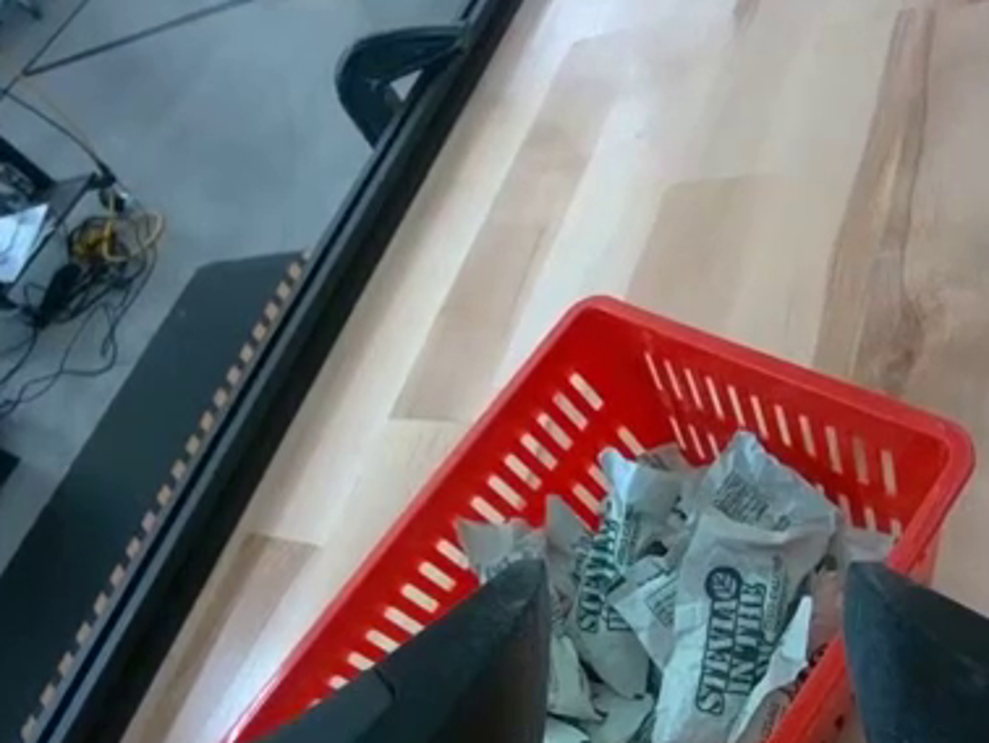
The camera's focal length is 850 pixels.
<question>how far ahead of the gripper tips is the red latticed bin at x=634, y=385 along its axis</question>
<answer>5.1 inches</answer>
